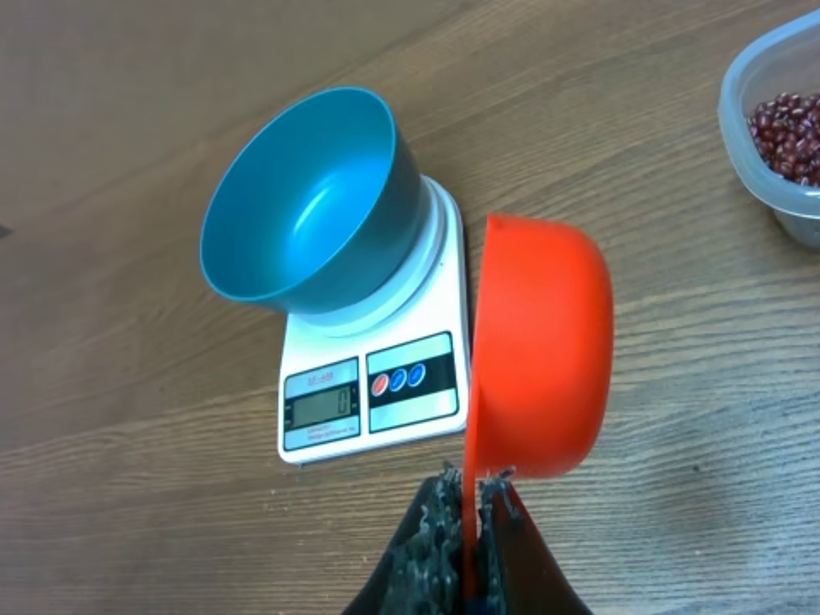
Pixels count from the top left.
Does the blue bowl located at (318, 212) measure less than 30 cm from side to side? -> yes
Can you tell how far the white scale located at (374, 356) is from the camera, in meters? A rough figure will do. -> approximately 0.38 m
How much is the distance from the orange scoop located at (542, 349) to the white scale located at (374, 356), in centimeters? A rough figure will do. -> approximately 30 cm
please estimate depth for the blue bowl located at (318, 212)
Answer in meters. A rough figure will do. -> approximately 0.44 m
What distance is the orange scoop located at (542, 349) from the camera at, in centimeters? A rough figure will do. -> approximately 10 cm
